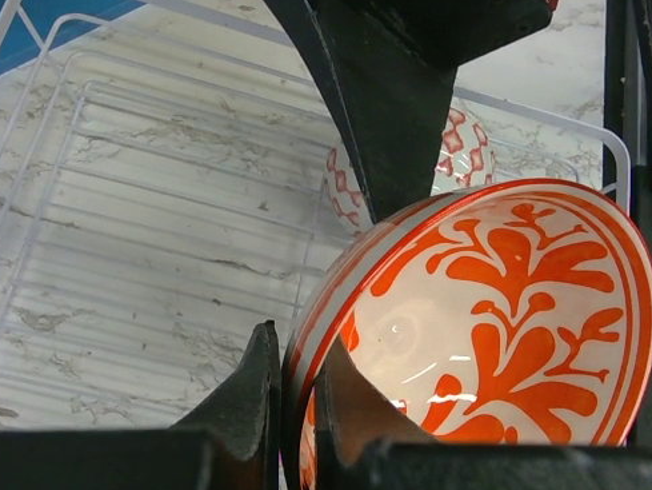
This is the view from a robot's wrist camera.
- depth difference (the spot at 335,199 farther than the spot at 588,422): 7 inches
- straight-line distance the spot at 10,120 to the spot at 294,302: 10 inches
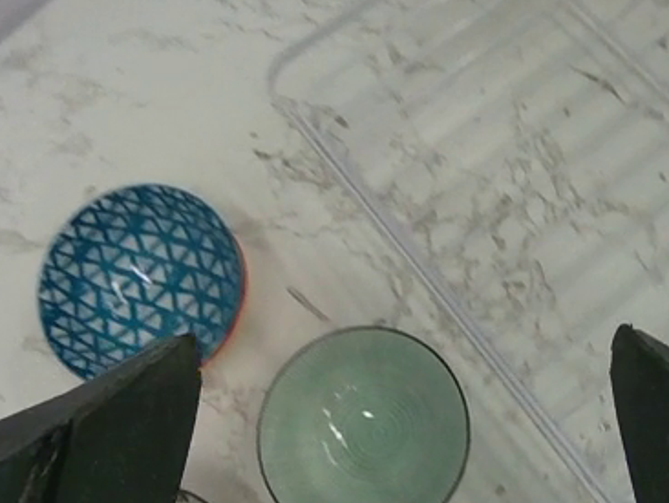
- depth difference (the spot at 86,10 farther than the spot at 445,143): 5 inches
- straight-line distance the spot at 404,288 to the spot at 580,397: 5 inches
